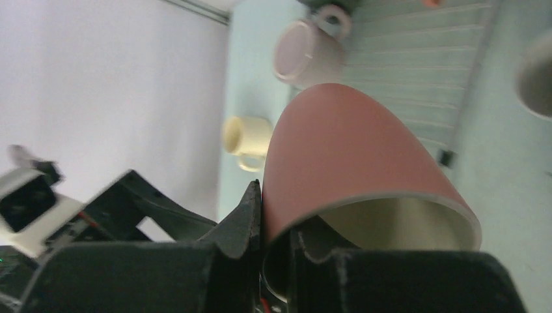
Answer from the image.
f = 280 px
Q: How far from the camera would you say the surface at (285,288) is? Give it in mm. Write numbers in words.
A: one hundred twenty millimetres
Q: How far from the camera would you say the surface at (36,114) is? Give it in mm. Write numbers in words.
A: six hundred thirty-nine millimetres
Q: distance camera the surface at (506,94)
Give it in mm. Write numbers in words.
A: three hundred thirty-four millimetres
Q: Please tell me the depth of the surface at (50,148) as seen from the camera. Give it in mm. Write numbers in words.
A: six hundred sixty millimetres
Q: What's the distance to the surface at (526,162) from the camera position? Give it in mm. Write numbers in words.
A: three hundred seventeen millimetres
Q: Taking 1000 millimetres as the threshold, is the surface at (393,72) beyond it from the camera? (yes/no)
A: no
Q: In this image, is the surface at (172,17) over 2000 millimetres away from the camera? (yes/no)
A: no
